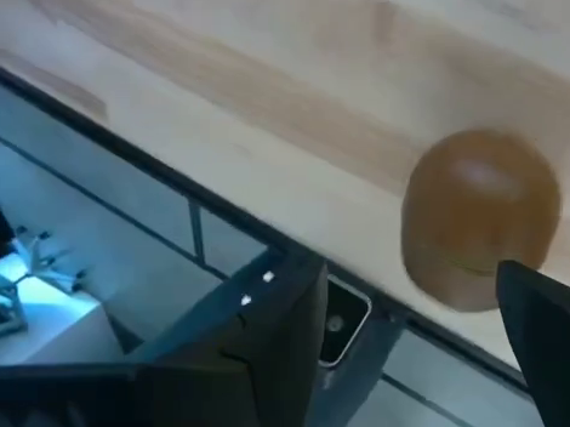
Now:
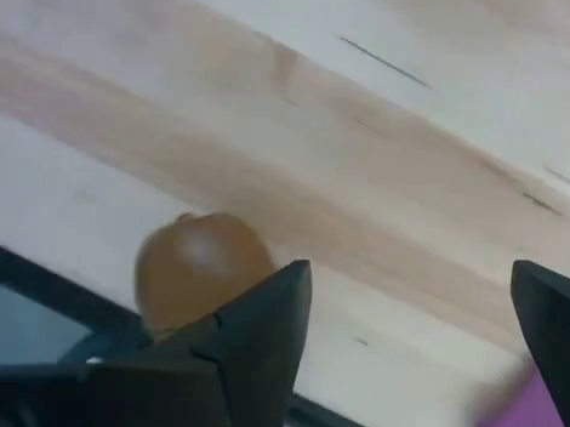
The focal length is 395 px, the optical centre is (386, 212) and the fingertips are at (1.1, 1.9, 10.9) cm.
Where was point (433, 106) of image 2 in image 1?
[537, 47]
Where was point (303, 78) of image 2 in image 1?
[402, 29]
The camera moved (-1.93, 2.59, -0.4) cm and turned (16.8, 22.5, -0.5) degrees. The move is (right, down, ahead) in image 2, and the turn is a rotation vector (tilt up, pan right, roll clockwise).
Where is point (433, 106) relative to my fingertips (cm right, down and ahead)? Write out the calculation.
Same point in image 1: (537, 47)
Lens distortion: small
Without the rotation = (537, 47) rotated by (-16.8, -22.5, 0.5) degrees = (370, 179)
Shift in y = 179 - 106 = 73 px
Pixels from centre = 179 - 212 = -33 px
Depth = (focal length * move down - pixels from centre * move ahead) / shift = (395 * 2.59 - (-33) * (-0.4)) / 73 = (1023.05 - 13.2) / 73 = 1009.85 / 73 = 13.8 cm
Right of the camera = (x - centre x) * depth / focal length = (433 - 386) * 13.8 / 395 = 1.6 cm
Down from the camera = (y - centre y) * depth / focal length = (106 - 212) * 13.8 / 395 = -3.7 cm
From the fingertips = (right, down, depth) - fingertips = (1.6, -3.7, 13.8) - (1.1, 1.9, 10.9) = (0.5, -5.6, 2.9) cm
Between the fingers? no
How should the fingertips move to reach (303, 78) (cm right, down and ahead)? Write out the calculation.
Same point in image 1: (402, 29)
Lens distortion: small
Without the rotation = (402, 29) rotated by (-16.8, -22.5, 0.5) degrees = (247, 150)
Shift in y = 150 - 78 = 72 px
Pixels from centre = 150 - 212 = -62 px
Depth = (focal length * move down - pixels from centre * move ahead) / shift = (395 * 2.59 - (-62) * (-0.4)) / 72 = (1023.05 - 24.8) / 72 = 998.25 / 72 = 13.9 cm
Right of the camera = (x - centre x) * depth / focal length = (303 - 386) * 13.9 / 395 = -2.9 cm
Down from the camera = (y - centre y) * depth / focal length = (78 - 212) * 13.9 / 395 = -4.7 cm
From the fingertips = (right, down, depth) - fingertips = (-2.9, -4.7, 13.9) - (1.1, 1.9, 10.9) = (-4.0, -6.6, 3.0) cm
Between the fingers? no
